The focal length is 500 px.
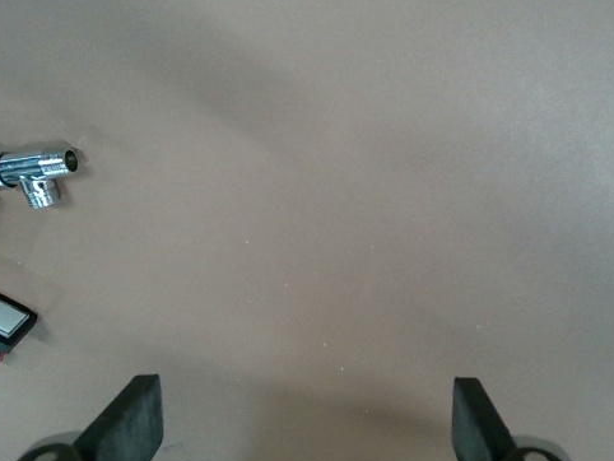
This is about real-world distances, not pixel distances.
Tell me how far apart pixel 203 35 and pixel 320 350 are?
0.241 m

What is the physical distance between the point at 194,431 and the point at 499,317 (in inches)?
10.75

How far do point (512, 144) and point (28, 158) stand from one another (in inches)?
12.25

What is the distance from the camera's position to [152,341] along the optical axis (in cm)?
39.9

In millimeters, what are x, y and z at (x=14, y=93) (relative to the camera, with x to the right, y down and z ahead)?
(-189, -89, 328)

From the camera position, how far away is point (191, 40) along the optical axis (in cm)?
30.2

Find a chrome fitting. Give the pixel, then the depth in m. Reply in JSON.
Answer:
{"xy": [31, 172], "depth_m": 0.328}

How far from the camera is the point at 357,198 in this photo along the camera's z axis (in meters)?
0.332

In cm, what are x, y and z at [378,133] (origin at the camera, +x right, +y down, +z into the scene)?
(4.6, -6.2, 31.3)

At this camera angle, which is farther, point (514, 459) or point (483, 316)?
point (483, 316)

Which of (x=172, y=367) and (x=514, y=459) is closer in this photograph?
(x=514, y=459)

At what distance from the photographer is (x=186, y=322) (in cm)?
38.8

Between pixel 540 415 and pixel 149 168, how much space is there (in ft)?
1.172

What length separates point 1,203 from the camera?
0.362 metres

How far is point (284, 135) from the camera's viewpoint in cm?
32.0

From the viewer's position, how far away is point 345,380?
39.6cm

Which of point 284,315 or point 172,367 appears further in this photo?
point 172,367

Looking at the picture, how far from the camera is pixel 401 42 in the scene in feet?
0.949
